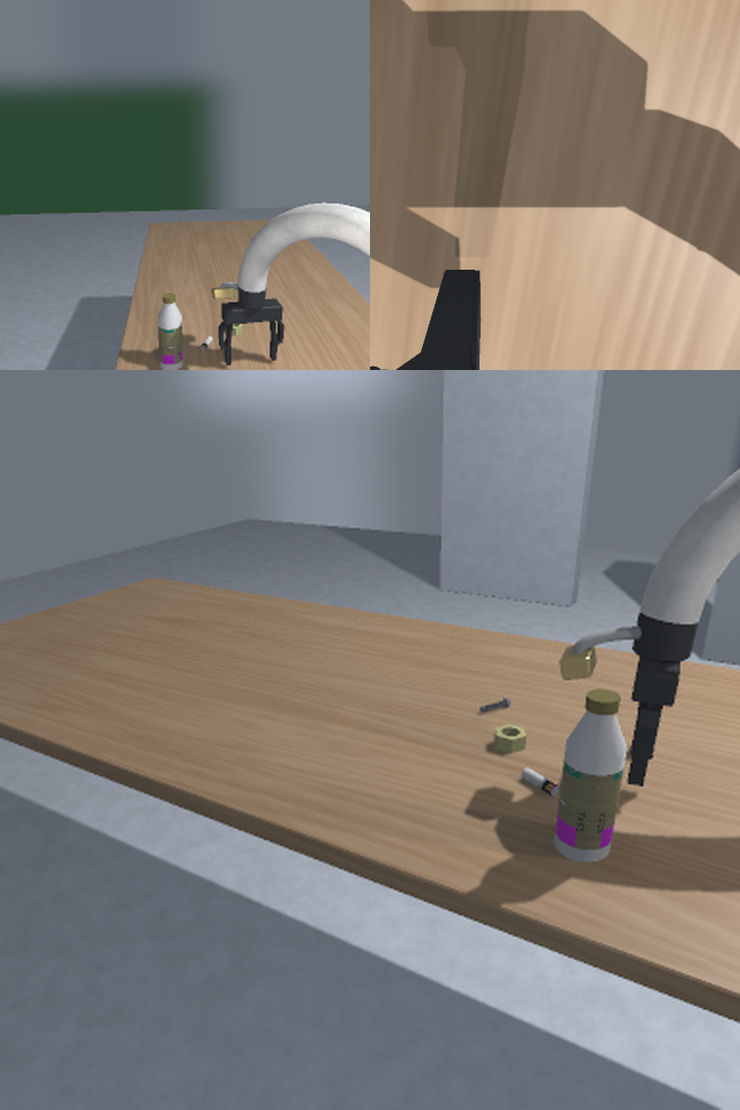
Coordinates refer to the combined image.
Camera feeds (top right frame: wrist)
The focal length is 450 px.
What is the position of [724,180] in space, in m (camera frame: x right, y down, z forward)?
(0.052, -0.002, 0.151)

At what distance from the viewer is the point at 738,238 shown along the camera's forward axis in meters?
0.158

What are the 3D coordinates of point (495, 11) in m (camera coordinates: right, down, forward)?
(-0.017, -0.049, 0.125)

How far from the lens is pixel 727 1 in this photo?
0.133 meters

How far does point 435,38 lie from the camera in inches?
4.93

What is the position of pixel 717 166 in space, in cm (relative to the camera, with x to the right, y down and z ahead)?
(4.9, -0.6, 14.9)

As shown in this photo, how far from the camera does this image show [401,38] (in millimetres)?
124

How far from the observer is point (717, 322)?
16.8 cm

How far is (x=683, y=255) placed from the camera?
0.158 metres

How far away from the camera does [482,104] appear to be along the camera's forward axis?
0.133m

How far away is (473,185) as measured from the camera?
5.54 inches

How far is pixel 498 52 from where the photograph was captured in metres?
0.129
